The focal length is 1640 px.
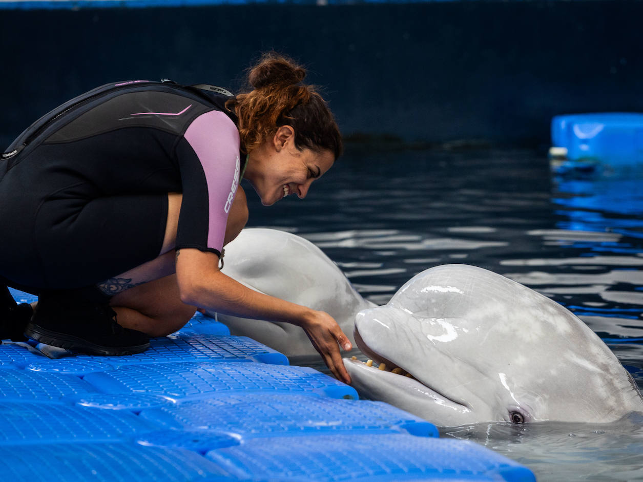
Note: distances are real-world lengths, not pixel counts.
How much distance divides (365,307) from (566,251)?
4.24 m

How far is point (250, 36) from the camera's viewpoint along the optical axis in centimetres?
2900

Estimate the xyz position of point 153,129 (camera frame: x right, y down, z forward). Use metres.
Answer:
(-0.48, -0.32, 4.73)

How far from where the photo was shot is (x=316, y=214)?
47.5ft

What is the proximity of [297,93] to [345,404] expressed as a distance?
1239 millimetres

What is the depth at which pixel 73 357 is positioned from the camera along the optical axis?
16.2 ft

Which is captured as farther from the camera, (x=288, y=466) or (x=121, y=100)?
(x=121, y=100)

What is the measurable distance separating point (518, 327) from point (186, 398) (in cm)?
137

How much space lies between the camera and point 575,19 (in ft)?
95.6

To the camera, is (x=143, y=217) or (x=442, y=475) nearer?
(x=442, y=475)

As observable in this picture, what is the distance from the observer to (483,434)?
469 cm

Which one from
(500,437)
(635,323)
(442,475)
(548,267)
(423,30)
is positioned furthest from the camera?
(423,30)

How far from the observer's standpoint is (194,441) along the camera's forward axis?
11.0ft

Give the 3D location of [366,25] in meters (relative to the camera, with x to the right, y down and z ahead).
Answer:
(0.79, -3.83, 29.17)

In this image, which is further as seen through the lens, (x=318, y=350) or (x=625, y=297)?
(x=625, y=297)

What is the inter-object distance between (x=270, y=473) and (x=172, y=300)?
2.50 meters

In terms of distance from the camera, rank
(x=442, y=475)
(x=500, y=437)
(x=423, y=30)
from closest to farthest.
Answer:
(x=442, y=475), (x=500, y=437), (x=423, y=30)

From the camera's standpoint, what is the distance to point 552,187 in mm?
17894

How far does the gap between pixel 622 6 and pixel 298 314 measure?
25.2m

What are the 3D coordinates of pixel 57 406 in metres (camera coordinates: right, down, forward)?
(-0.63, 0.39, 3.90)

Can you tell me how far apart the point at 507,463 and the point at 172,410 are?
100 centimetres

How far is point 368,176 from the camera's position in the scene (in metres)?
20.5

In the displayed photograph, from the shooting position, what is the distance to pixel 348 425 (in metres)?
3.63
